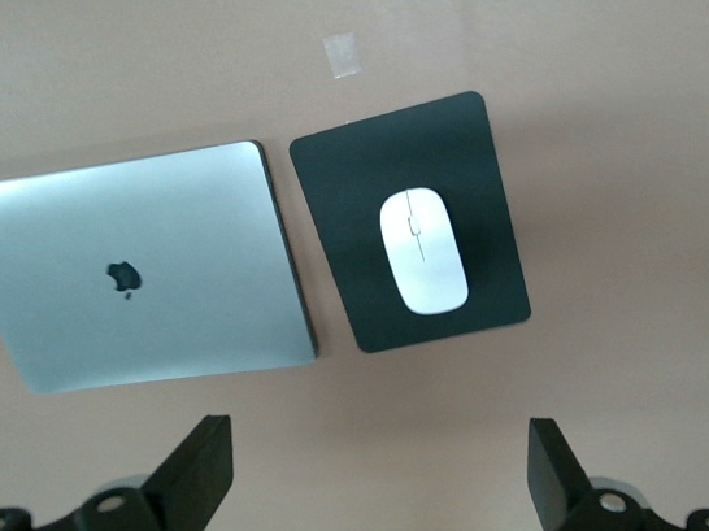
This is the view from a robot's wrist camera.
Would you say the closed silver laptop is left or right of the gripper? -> Left.
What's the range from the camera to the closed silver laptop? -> ~44.7cm.
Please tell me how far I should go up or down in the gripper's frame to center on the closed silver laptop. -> Up by 1.3cm.
